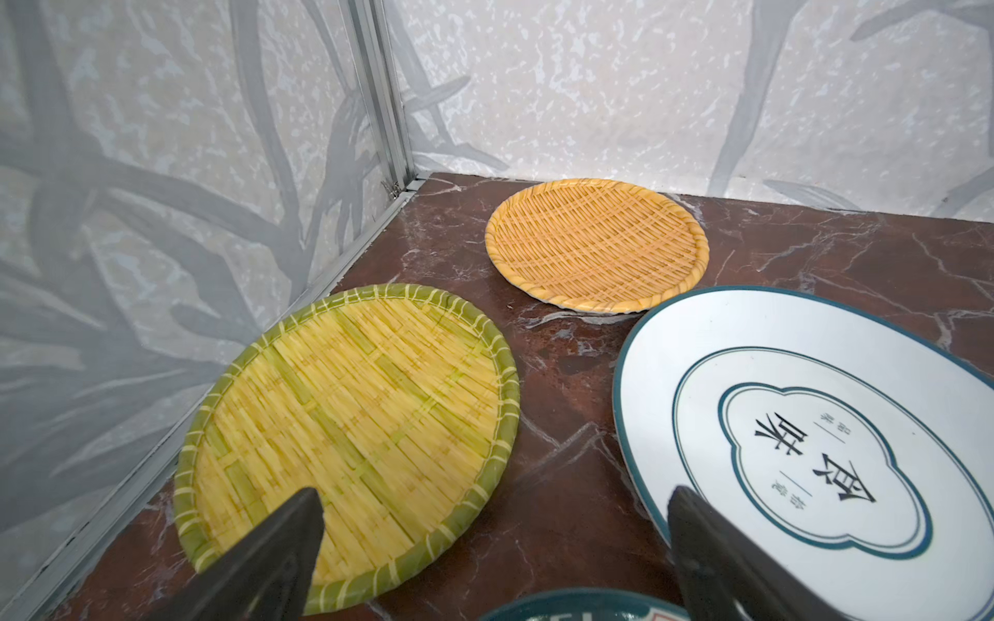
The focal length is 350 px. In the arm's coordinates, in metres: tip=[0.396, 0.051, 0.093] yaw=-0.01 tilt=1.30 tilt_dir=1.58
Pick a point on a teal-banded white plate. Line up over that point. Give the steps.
Teal-banded white plate: pixel (785, 404)
Spot straight below the gripper: (503, 583)
Offset right in the image ≈ 0.161 m
Offset up in the image ≈ 0.076 m
Image right, in the arm's axes = (cos(yaw), sin(yaw)) = (cos(-0.01), sin(-0.01)) = (1.000, -0.010)
Image up, in the arm's axes = (-sin(yaw), cos(yaw)) = (0.010, 1.000)
Move = offset right × image right + offset up × image up = 0.161 × (1.000, -0.010) + 0.076 × (0.010, 1.000) = (0.162, 0.074) m
New position = tip + move = (0.396, 0.051) + (0.162, 0.074) = (0.558, 0.125) m
Length of the move = √(0.162² + 0.074²) = 0.178 m
Lined up to begin with (within 0.02 m)? 0.178 ≥ 0.02, so no
